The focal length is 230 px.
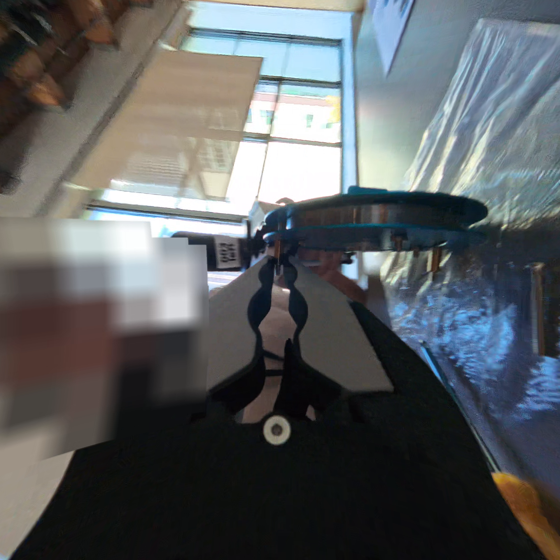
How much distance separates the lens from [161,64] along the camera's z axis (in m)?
2.830

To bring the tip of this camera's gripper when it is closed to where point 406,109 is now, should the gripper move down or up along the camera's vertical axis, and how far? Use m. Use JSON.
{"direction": "up", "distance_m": 0.159}

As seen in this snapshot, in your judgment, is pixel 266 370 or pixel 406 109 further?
pixel 266 370

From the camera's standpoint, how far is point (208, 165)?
221.0 cm

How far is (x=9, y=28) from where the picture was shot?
1.717 meters

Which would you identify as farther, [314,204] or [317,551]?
[314,204]

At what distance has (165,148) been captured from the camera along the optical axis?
2.265 metres

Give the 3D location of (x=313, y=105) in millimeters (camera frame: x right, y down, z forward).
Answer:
(441, -2264, 3053)

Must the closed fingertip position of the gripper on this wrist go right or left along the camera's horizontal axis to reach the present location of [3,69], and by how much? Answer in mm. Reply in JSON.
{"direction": "left", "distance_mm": 1937}

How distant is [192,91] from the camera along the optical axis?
2645mm

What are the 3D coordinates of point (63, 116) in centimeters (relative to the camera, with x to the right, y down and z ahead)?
(-210.4, -158.9, 228.3)

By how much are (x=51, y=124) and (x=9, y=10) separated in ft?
2.398

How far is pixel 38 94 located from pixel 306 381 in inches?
139.13

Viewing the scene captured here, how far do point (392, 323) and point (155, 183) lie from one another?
2.402 meters

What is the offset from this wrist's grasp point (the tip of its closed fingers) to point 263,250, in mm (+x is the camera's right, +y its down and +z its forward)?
(-17, -16, 101)

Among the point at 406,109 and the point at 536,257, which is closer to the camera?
the point at 536,257

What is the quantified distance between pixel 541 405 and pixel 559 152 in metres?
0.102

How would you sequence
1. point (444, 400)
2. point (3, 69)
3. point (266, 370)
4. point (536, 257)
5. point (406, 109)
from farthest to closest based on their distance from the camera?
point (3, 69)
point (266, 370)
point (406, 109)
point (536, 257)
point (444, 400)

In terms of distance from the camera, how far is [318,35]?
3637 mm

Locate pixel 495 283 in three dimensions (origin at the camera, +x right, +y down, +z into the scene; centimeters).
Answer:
(10.8, 0.2, 11.8)

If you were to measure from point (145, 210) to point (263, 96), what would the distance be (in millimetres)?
2219

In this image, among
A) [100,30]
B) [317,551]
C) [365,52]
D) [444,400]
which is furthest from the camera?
[100,30]

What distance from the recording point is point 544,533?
3.18 inches

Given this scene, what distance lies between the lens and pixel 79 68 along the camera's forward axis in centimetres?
261.8

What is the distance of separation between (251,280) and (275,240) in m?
0.045

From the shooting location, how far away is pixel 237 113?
2517 millimetres

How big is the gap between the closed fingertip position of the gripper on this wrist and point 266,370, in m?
0.265
